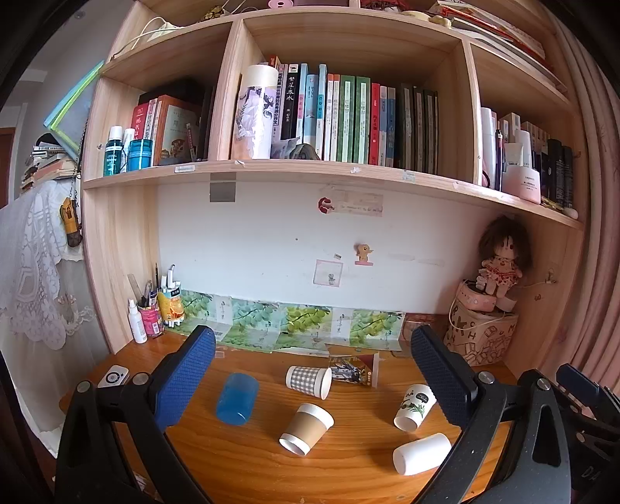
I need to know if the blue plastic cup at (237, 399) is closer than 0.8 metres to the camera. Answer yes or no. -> Yes.
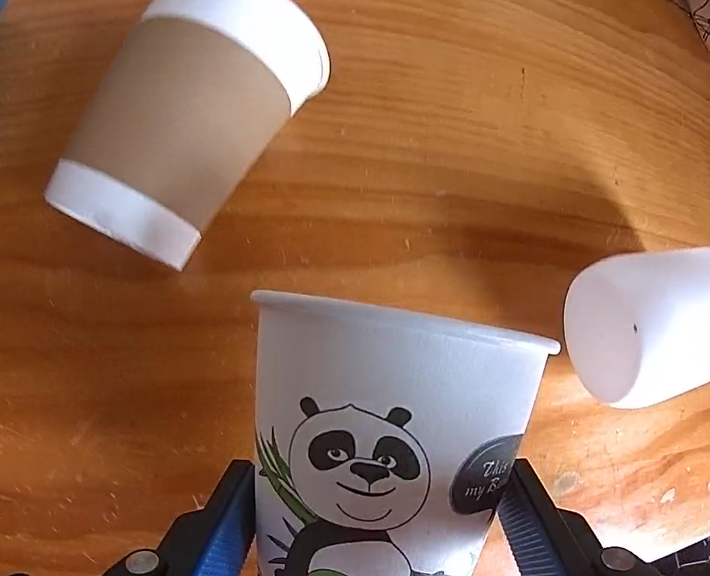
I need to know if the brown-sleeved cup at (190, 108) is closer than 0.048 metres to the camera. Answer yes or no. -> No.
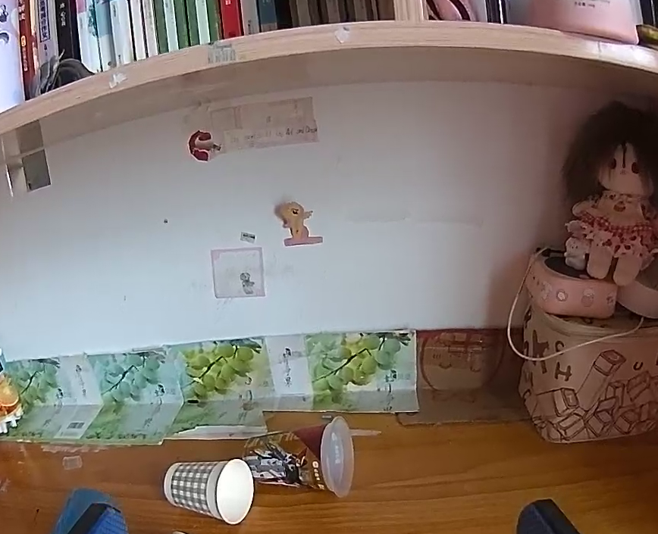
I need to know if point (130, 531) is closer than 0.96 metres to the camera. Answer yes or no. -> Yes.
